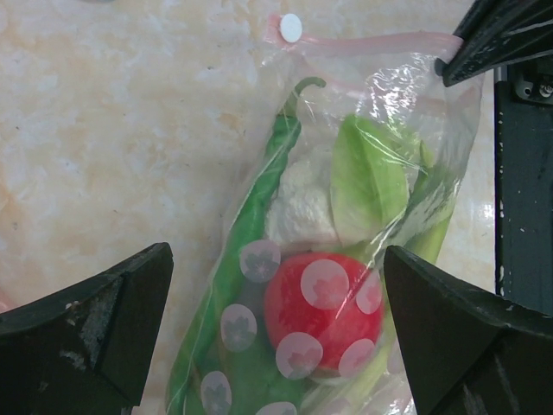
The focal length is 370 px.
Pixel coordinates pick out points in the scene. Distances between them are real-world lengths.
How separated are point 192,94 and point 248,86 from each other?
55 mm

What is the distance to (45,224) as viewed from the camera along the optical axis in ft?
1.027

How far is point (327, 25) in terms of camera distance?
393 mm

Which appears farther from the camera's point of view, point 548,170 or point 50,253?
point 548,170

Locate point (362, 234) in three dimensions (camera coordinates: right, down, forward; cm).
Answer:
(5.5, 1.8, 24.1)

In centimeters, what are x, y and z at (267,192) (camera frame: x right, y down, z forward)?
(-0.6, -1.0, 24.5)

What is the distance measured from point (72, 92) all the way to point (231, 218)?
0.187 metres

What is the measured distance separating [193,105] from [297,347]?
0.796ft

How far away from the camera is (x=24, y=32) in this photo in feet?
1.131

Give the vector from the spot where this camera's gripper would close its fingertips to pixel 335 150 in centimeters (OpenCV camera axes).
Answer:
(3.9, -5.6, 9.3)

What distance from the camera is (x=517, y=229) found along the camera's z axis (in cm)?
37.3

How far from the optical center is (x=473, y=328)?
81 mm

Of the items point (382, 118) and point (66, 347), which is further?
point (382, 118)

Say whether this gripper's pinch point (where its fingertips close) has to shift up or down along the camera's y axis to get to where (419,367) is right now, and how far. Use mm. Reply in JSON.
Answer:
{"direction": "down", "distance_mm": 29}

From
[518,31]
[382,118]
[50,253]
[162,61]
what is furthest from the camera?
[162,61]

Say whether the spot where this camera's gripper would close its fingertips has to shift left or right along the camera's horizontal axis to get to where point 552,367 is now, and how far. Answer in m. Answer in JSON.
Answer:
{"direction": "right", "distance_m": 0.044}

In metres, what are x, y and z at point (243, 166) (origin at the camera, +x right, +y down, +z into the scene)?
(-0.031, -0.038, 0.348)

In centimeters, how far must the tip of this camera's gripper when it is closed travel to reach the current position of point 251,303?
9.1

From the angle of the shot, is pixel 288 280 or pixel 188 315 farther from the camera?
pixel 188 315

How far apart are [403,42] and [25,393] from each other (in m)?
0.238

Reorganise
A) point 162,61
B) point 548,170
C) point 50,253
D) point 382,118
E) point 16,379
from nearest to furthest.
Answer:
point 16,379
point 382,118
point 50,253
point 162,61
point 548,170

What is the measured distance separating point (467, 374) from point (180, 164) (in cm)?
29.8

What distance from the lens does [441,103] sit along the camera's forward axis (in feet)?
0.788

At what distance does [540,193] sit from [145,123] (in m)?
0.401

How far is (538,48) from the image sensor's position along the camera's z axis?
0.701 feet

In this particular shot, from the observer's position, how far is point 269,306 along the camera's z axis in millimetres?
227

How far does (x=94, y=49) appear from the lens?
351mm
